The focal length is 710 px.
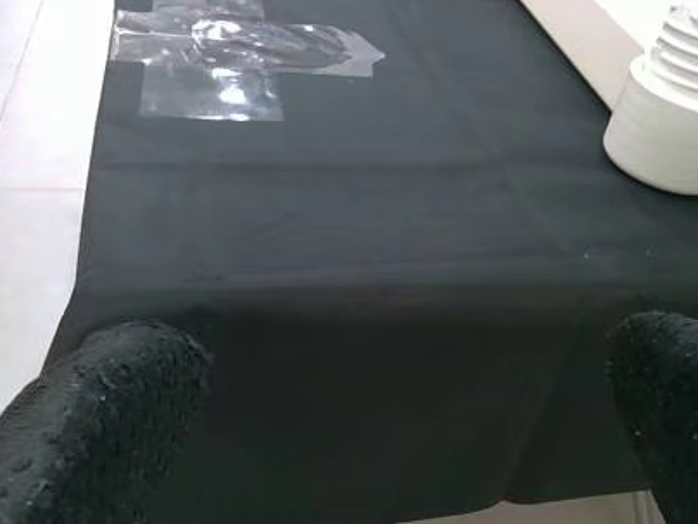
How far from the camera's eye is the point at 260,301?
212mm

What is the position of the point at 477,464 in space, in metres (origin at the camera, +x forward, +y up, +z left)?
(0.267, -0.077, -0.049)

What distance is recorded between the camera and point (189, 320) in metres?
0.21

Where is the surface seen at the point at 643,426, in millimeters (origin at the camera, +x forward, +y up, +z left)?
(94, -22, -40)

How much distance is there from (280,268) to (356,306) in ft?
0.09

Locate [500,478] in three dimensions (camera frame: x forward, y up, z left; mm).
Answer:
(275, -85, -59)

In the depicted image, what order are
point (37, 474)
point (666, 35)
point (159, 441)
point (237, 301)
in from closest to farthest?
point (37, 474) → point (159, 441) → point (237, 301) → point (666, 35)

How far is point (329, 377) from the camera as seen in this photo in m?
0.23

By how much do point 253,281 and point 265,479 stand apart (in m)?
0.08

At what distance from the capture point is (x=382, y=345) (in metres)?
0.22

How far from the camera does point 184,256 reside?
0.22m

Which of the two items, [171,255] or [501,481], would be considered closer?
[171,255]

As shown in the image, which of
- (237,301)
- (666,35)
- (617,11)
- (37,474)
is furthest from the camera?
(617,11)

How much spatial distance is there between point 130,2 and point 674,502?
35.5 cm

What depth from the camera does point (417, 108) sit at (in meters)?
0.32

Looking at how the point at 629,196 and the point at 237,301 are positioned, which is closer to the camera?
the point at 237,301

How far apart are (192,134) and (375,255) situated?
0.09 meters

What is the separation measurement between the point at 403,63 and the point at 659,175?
5.32 inches

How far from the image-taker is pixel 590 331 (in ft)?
0.77

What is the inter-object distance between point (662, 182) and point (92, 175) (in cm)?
21.7

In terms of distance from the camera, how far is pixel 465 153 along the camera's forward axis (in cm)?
28.9

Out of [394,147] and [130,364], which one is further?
[394,147]

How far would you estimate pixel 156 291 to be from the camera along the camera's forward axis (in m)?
0.21
